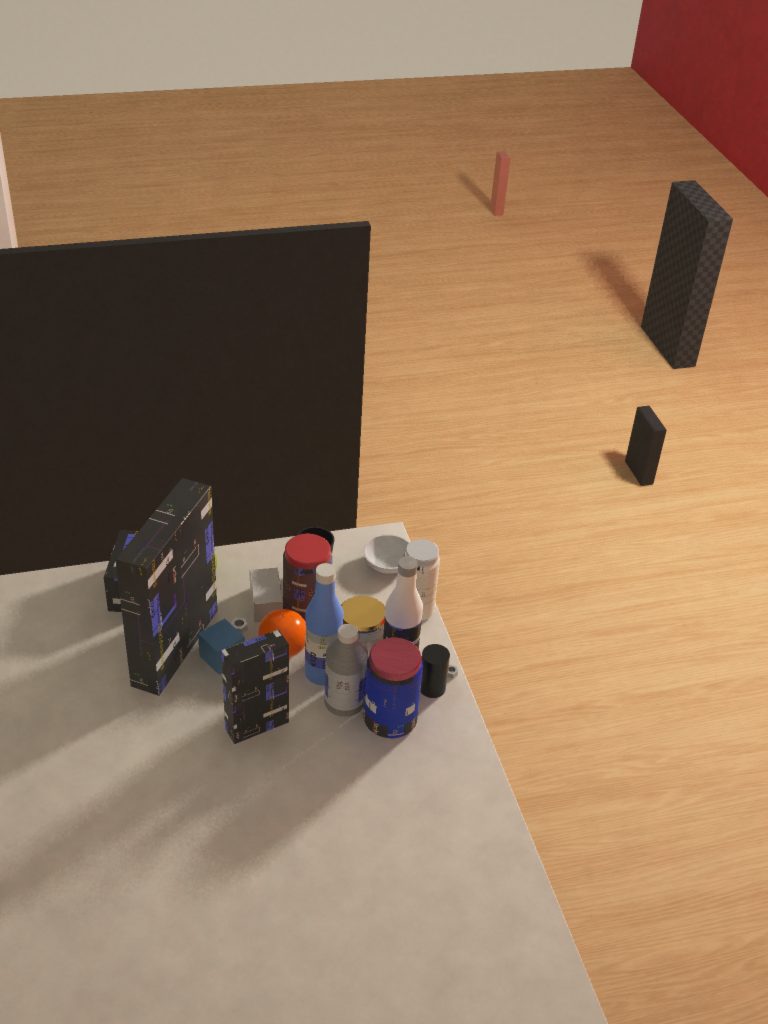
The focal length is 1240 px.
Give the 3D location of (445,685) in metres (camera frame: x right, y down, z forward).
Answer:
(0.100, 0.283, 2.021)

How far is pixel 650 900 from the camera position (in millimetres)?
2780

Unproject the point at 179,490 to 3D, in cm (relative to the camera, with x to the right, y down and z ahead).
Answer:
(-32.2, -3.4, 195.4)

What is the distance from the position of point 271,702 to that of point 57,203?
3.791m

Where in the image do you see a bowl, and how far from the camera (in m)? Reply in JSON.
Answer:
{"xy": [385, 552], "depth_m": 2.278}

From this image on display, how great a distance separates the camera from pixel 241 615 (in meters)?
2.144

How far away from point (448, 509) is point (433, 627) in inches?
64.99

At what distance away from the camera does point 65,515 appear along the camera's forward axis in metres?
2.597

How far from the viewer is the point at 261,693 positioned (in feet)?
6.196

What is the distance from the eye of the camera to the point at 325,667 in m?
1.951

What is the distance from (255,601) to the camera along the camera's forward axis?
2.107 metres

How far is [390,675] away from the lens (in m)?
1.859

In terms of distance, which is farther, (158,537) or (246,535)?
(246,535)

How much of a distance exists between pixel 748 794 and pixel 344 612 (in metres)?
1.412

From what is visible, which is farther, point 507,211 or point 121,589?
point 507,211

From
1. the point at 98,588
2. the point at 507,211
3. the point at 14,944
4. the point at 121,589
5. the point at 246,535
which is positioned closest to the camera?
the point at 14,944

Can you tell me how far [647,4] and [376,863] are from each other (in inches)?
225.86

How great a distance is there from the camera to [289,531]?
2.787 meters
